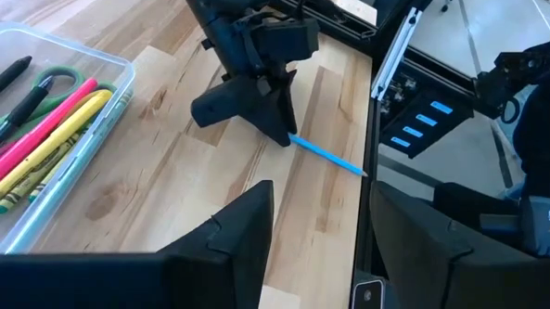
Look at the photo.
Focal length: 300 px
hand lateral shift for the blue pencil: 16mm left.
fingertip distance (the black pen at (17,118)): 295mm.
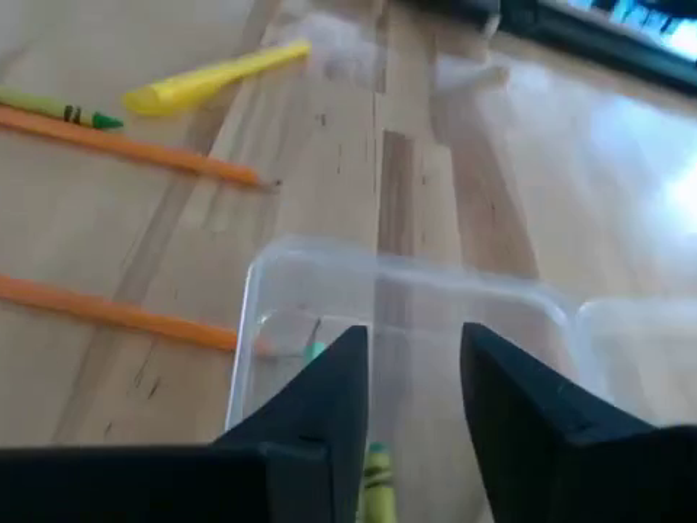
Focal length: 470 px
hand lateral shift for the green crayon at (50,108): 155mm left.
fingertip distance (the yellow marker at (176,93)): 200mm.
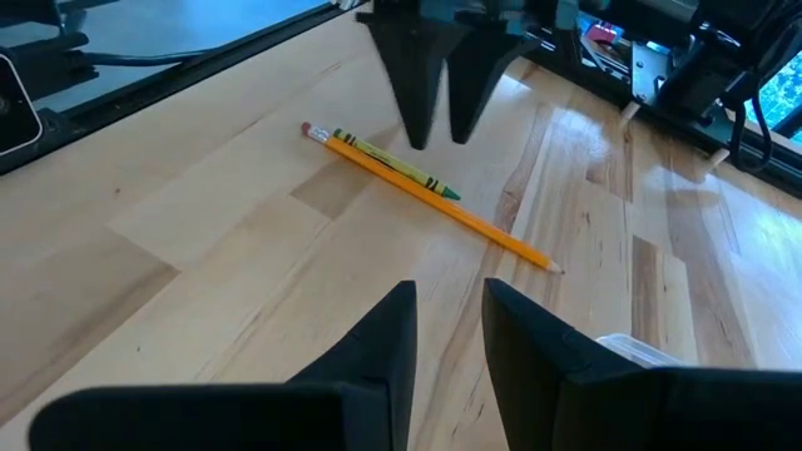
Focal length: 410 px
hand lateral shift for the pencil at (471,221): 28mm right.
